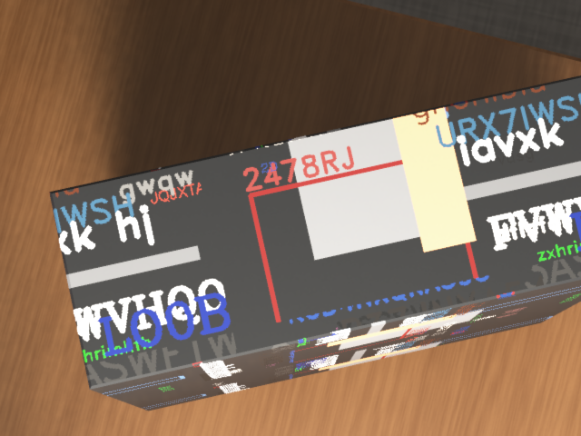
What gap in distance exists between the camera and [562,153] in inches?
19.28

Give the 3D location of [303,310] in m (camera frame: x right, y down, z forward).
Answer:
(0.004, 0.027, 0.483)

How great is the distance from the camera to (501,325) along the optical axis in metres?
0.641

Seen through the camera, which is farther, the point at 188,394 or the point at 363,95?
the point at 363,95

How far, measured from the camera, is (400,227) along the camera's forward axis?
1.596 feet

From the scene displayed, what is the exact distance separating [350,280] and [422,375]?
0.213m

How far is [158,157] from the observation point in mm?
702

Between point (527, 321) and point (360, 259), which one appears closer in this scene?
point (360, 259)

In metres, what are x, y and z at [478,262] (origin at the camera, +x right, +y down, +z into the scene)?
(0.055, 0.013, 0.485)

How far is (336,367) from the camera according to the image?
676 millimetres

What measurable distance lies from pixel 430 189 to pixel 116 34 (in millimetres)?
259

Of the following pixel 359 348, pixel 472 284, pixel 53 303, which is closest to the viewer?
pixel 472 284

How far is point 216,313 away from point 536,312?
167mm

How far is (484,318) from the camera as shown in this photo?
0.568 m

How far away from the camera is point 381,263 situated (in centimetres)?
48.5

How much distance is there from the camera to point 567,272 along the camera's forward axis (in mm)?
485

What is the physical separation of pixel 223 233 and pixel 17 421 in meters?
0.234

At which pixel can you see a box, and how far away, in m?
(327, 248), 0.485 m
